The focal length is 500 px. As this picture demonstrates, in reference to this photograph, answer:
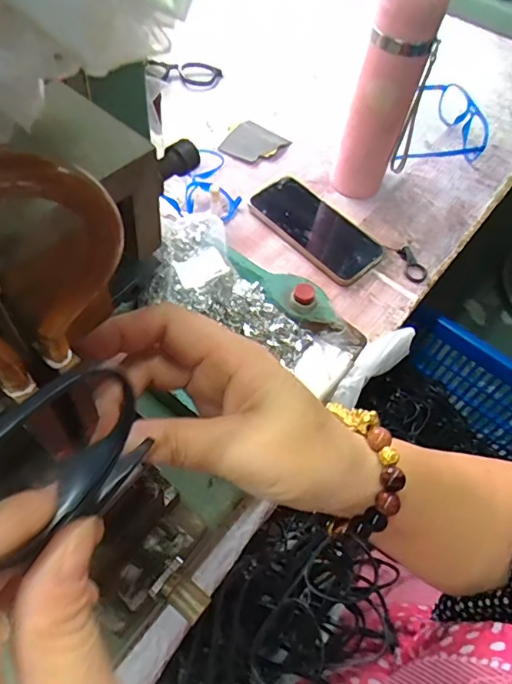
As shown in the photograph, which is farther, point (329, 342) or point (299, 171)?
point (299, 171)

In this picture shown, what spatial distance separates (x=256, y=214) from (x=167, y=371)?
1.279 ft

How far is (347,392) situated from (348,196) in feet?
0.921

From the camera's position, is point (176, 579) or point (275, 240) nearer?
point (176, 579)

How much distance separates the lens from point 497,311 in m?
1.553

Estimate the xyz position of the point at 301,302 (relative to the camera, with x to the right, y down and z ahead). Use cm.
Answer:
(3.9, -3.4, 42.7)

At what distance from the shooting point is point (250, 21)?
1.133 metres

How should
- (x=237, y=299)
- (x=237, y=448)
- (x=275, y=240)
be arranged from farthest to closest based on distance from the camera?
1. (x=275, y=240)
2. (x=237, y=299)
3. (x=237, y=448)

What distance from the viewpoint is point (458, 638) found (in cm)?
27.4

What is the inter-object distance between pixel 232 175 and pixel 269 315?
274mm

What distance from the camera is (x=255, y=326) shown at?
1.343ft

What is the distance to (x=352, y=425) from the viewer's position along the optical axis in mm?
261

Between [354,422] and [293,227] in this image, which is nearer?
[354,422]

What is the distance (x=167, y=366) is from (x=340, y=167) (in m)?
0.457

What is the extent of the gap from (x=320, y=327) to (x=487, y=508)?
0.194 meters

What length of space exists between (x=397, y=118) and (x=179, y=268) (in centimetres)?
31.4

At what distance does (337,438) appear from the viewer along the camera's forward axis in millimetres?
231

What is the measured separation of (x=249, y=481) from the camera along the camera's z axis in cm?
21.5

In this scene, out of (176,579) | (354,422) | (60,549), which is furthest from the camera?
(176,579)

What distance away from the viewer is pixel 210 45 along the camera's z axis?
1.172 m

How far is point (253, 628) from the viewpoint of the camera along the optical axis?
1.394 ft

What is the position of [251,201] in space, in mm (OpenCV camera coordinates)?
(-6, -168, 588)

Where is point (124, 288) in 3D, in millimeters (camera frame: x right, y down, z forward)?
(-101, -41, 374)
